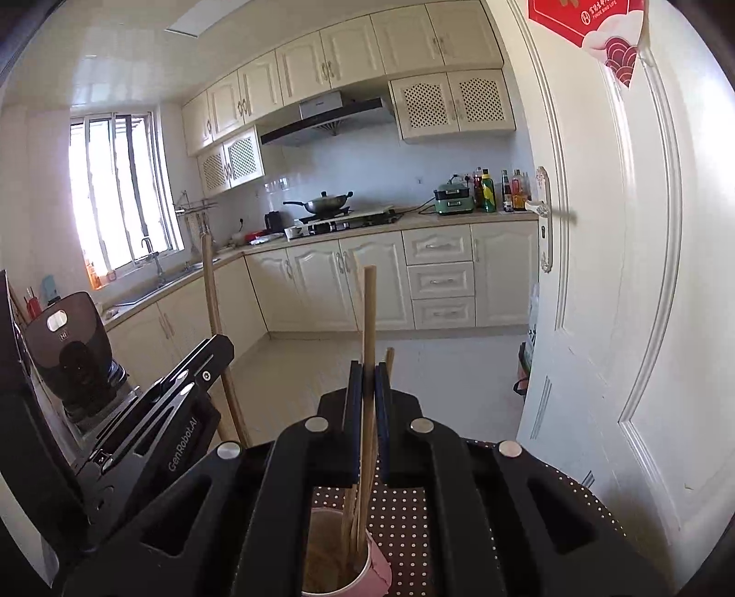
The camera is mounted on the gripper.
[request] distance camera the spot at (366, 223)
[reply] 171.0 centimeters
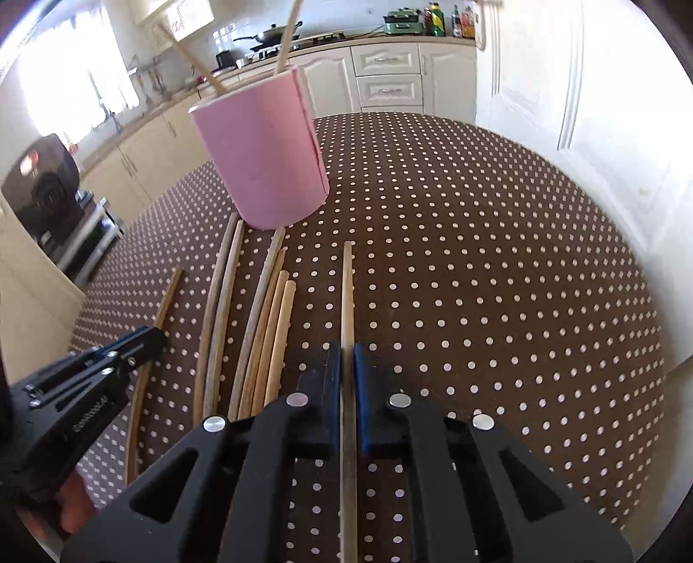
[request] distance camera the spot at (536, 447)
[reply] 7.8 centimeters
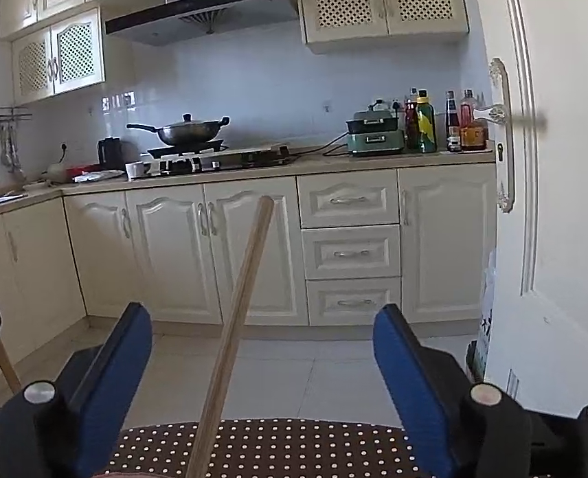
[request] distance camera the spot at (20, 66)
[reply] 194.7 centimeters
